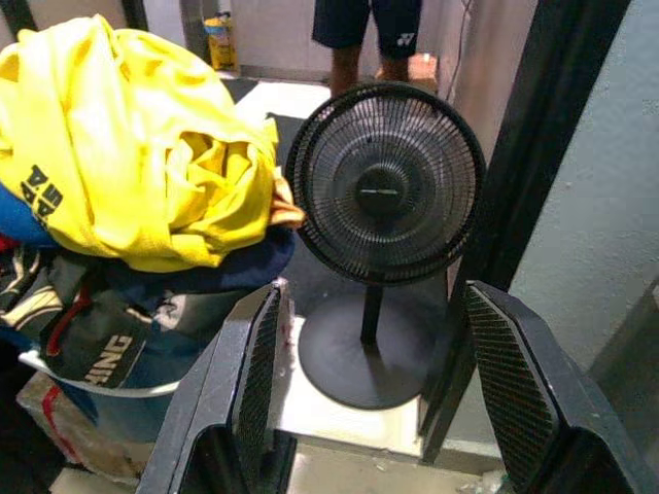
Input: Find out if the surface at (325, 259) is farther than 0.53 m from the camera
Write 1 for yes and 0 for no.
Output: 1
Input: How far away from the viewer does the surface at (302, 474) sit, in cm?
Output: 79.9 cm
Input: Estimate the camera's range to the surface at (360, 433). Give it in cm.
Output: 82.6 cm
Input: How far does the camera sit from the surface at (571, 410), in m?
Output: 0.068 m
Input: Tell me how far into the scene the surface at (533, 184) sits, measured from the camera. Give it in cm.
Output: 42.6 cm
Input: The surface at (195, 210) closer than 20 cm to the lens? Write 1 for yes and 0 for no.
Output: 0
